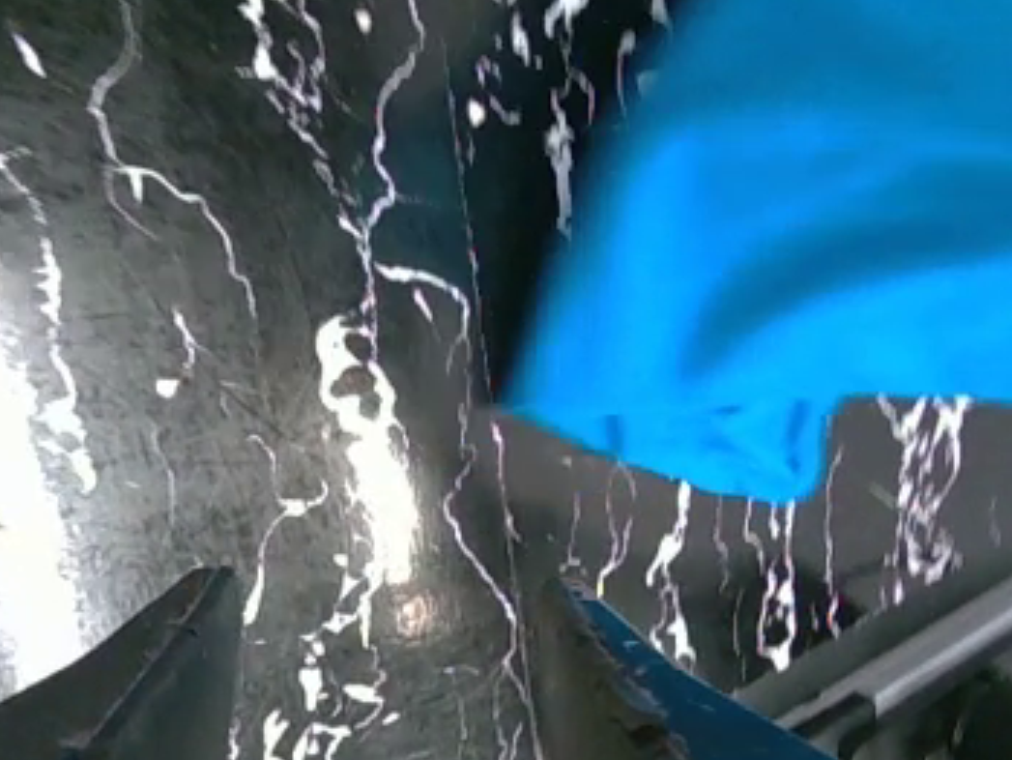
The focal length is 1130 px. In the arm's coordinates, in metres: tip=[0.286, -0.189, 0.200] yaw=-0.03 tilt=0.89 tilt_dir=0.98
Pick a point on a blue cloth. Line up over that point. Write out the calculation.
Blue cloth: pixel (981, 134)
Spot straight below the gripper: (10, 431)
Gap right in the picture ≈ 0.233 m
Gap up in the picture ≈ 0.083 m
Picture right, in the arm's axes = (cos(yaw), sin(yaw)) = (cos(-0.03), sin(-0.03)) = (1.000, -0.030)
Picture up, in the arm's axes = (-sin(yaw), cos(yaw)) = (0.030, 1.000)
Move = gap right × picture right + gap up × picture up = 0.233 × (1.000, -0.030) + 0.083 × (0.030, 1.000) = (0.235, 0.076) m
New position = tip + move = (0.286, -0.189) + (0.235, 0.076) = (0.521, -0.113) m
Length of the move = √(0.235² + 0.076²) = 0.247 m
Already lined up (within 0.02 m)? 0.247 ≥ 0.02, so no
